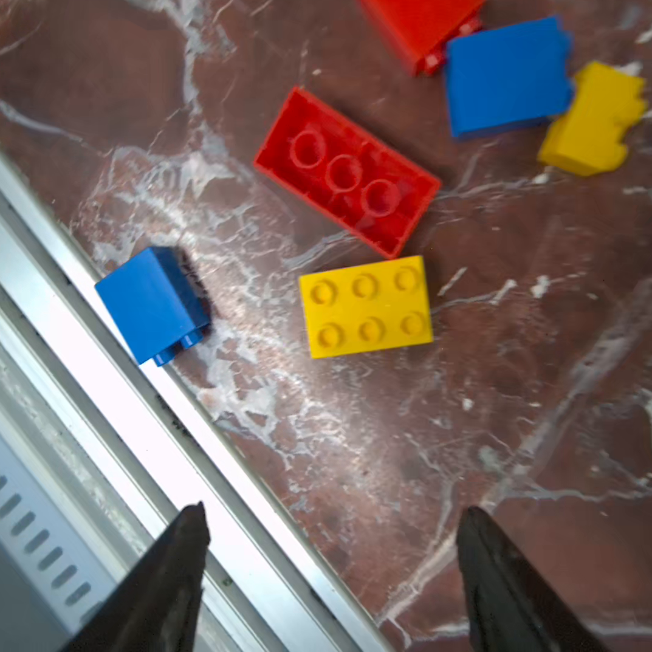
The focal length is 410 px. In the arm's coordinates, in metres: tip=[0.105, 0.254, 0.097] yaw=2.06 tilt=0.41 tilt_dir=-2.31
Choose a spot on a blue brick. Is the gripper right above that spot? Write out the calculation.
Blue brick: pixel (153, 304)
Going straight down, the gripper lands at: (351, 392)
Error right in the image ≈ -0.084 m
Error up in the image ≈ 0.038 m
Image right, in the arm's axes = (cos(yaw), sin(yaw)) = (cos(2.06), sin(2.06)) = (-0.470, 0.883)
Image up, in the arm's axes = (-sin(yaw), cos(yaw)) = (-0.883, -0.470)
Move = error right × image right + error up × image up = -0.084 × (-0.470, 0.883) + 0.038 × (-0.883, -0.470) = (0.006, -0.092) m
Goal = tip + move = (0.105, 0.254) + (0.006, -0.092) = (0.111, 0.162) m
Distance to move = √(0.006² + (-0.092)²) = 0.092 m
Lined up (within 0.02 m)? 0.092 ≥ 0.02, so no
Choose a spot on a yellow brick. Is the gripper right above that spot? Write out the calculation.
Yellow brick: pixel (367, 306)
Going straight down, the gripper lands at: (351, 392)
Error right in the image ≈ 0.007 m
Error up in the image ≈ 0.039 m
Image right, in the arm's axes = (cos(yaw), sin(yaw)) = (cos(2.06), sin(2.06)) = (-0.470, 0.883)
Image up, in the arm's axes = (-sin(yaw), cos(yaw)) = (-0.883, -0.470)
Move = error right × image right + error up × image up = 0.007 × (-0.470, 0.883) + 0.039 × (-0.883, -0.470) = (-0.038, -0.012) m
Goal = tip + move = (0.105, 0.254) + (-0.038, -0.012) = (0.067, 0.242) m
Distance to move = √((-0.038)² + (-0.012)²) = 0.040 m
Lined up (within 0.02 m)? 0.040 ≥ 0.02, so no
